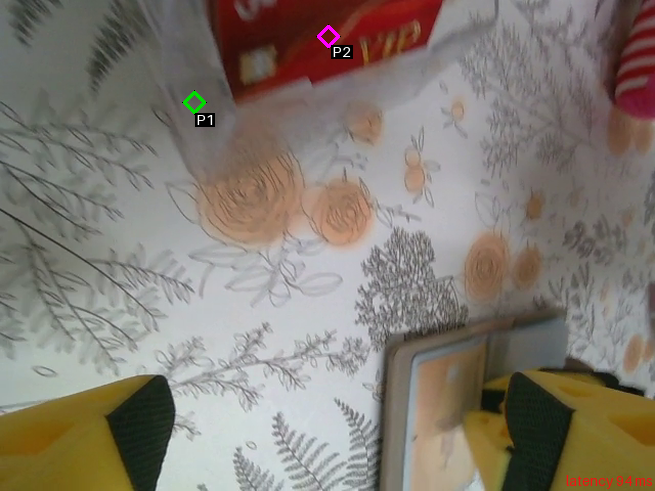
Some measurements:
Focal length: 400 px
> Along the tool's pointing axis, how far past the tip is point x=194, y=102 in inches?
2.6 inches
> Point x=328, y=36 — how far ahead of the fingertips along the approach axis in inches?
2.3 inches
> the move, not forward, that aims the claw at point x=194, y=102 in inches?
Left by 1.8 inches, then up by 2.3 inches
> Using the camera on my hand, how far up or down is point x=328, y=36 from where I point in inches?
Up by 3.0 inches
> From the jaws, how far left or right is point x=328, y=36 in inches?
Left by 0.1 inches
